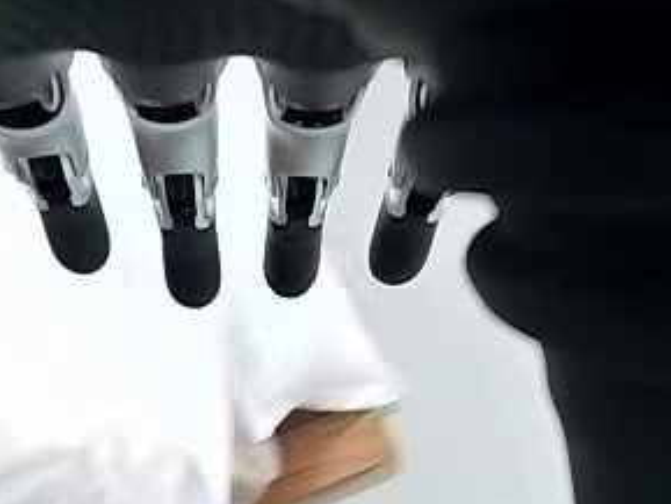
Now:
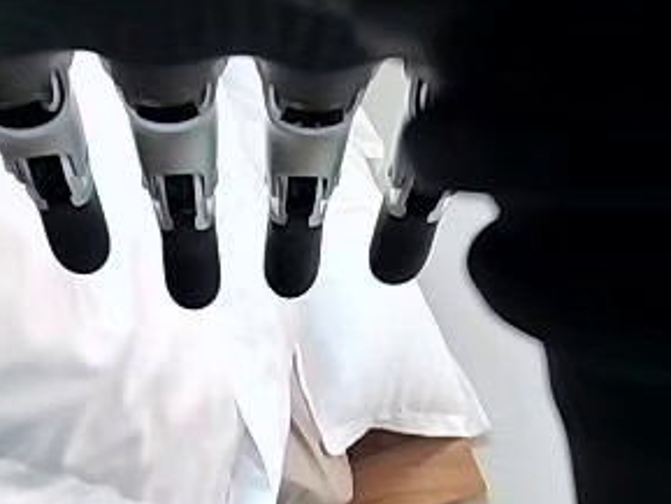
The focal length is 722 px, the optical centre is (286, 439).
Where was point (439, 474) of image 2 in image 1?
[358, 443]
